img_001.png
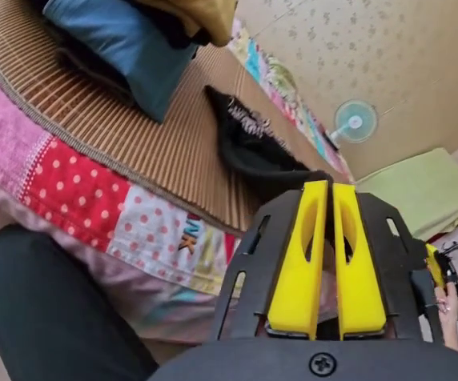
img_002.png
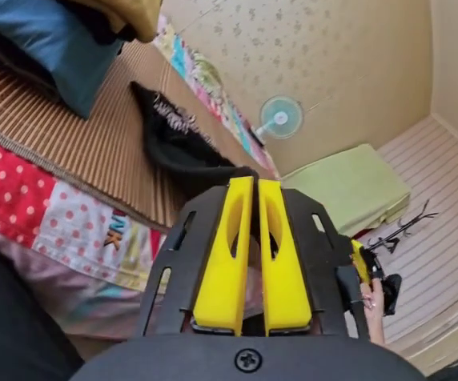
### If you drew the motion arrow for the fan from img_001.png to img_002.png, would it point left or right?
Left.

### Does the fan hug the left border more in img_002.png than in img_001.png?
Yes.

